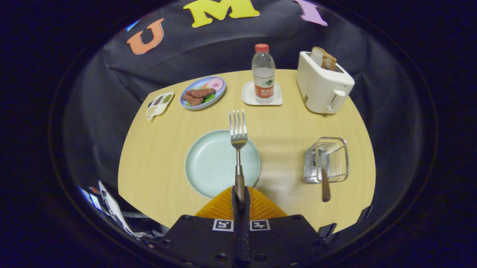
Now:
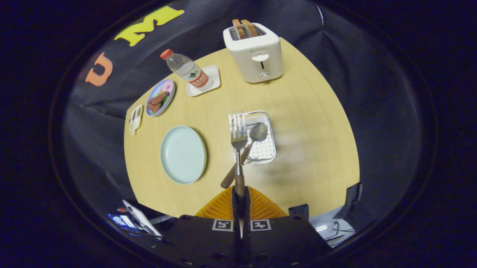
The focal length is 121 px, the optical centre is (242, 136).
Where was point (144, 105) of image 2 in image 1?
[176, 94]
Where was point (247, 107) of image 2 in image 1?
[305, 133]
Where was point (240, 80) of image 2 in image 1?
[301, 105]
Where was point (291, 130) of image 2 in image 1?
[338, 162]
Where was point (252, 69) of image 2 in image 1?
[324, 100]
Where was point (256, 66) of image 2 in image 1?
[329, 98]
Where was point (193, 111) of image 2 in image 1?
[246, 119]
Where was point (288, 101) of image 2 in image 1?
[339, 136]
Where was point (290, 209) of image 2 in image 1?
[317, 232]
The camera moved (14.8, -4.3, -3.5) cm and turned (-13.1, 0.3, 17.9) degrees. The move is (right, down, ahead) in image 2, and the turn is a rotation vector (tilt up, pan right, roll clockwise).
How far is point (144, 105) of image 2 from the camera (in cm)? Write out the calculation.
Match in image 1: (176, 94)
Lens distortion: too large to triangulate
Depth ≈ 51.6 cm
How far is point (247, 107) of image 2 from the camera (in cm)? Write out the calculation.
Match in image 1: (305, 133)
Lens distortion: too large to triangulate
Depth ≈ 33.4 cm
